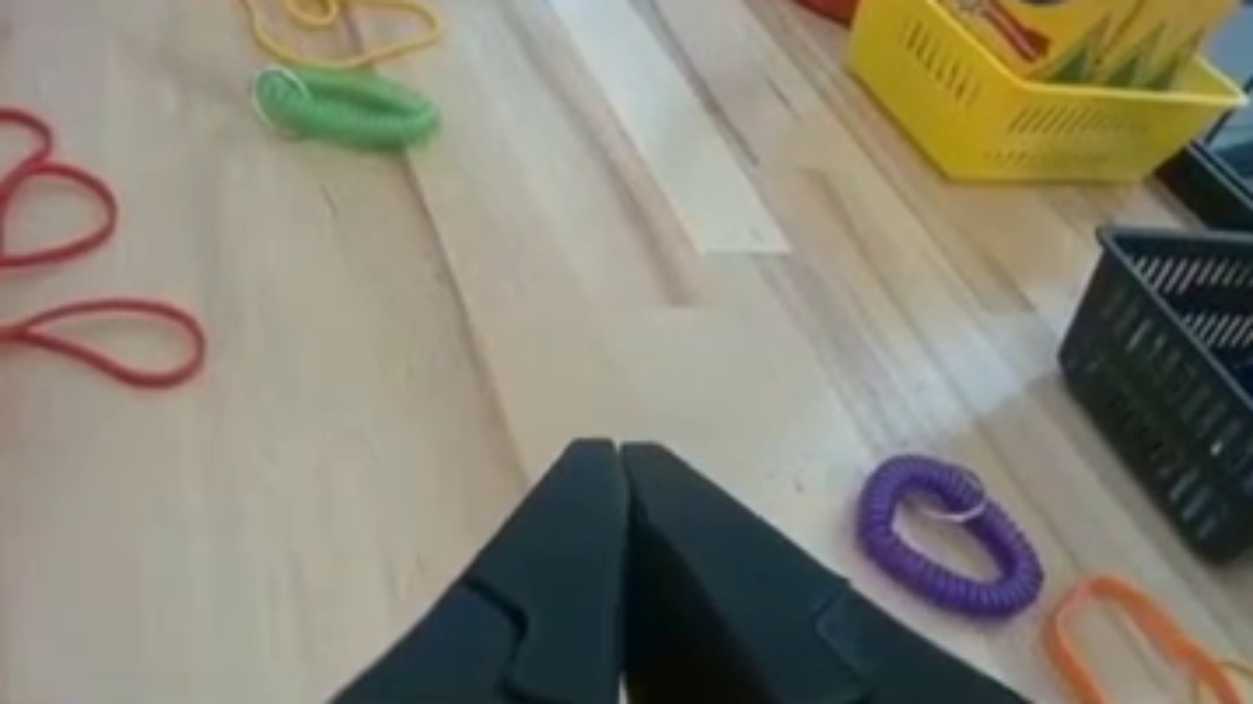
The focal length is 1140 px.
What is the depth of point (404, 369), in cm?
30.8
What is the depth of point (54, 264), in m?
0.297
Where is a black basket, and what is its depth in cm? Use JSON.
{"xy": [1202, 278], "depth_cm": 40.1}
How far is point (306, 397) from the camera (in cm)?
29.0
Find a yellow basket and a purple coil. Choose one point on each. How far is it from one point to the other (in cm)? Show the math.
Yellow basket: at (999, 127), depth ≈ 45.3 cm
Purple coil: at (911, 478), depth ≈ 32.5 cm
Offset in the image plane ≈ 14.3 cm
Depth offset = 45.3 - 32.5 = 12.8 cm
Straight-line distance = √(offset in the image plane² + depth offset²) = √(14.3² + 12.8²) = 19.2 cm
